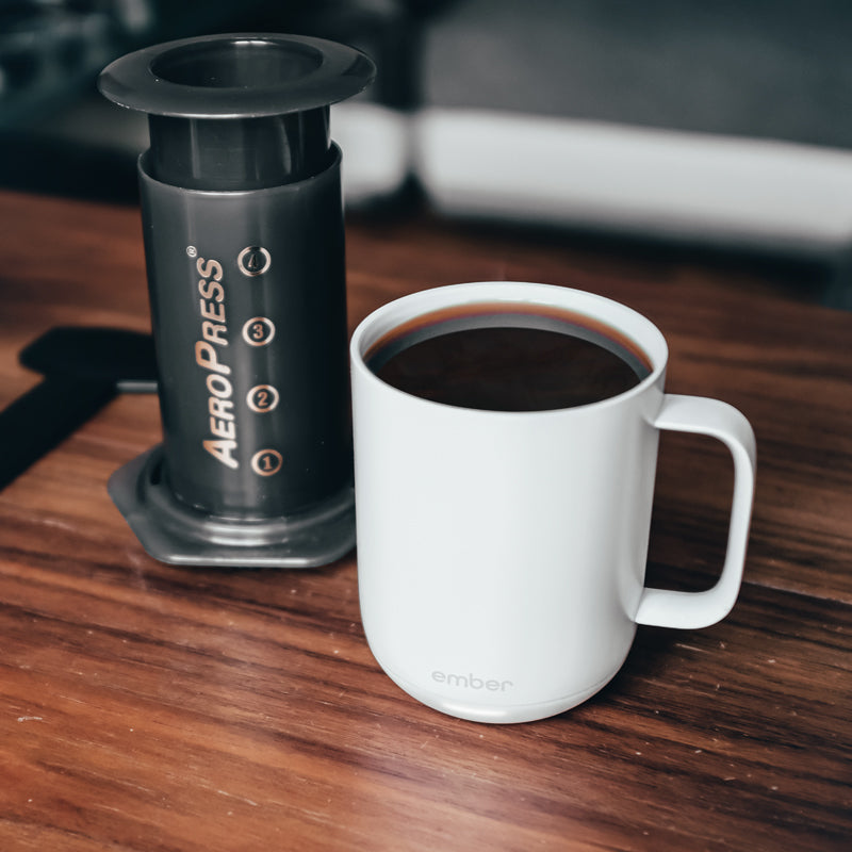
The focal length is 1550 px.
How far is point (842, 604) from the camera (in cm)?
49.5
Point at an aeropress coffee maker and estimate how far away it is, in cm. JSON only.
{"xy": [244, 298], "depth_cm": 46.9}
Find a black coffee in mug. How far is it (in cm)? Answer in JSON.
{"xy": [508, 358], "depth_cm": 43.6}
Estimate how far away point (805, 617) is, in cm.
49.0
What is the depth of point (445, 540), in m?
0.413
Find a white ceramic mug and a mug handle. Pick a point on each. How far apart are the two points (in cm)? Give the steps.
White ceramic mug: at (520, 521), depth ≈ 40.5 cm
Mug handle: at (741, 511), depth ≈ 41.9 cm
Offset in the image plane ≈ 6.1 cm
Depth offset = 41.9 - 40.5 = 1.4 cm
Distance = √(offset in the image plane² + depth offset²) = √(6.1² + 1.4²) = 6.3 cm
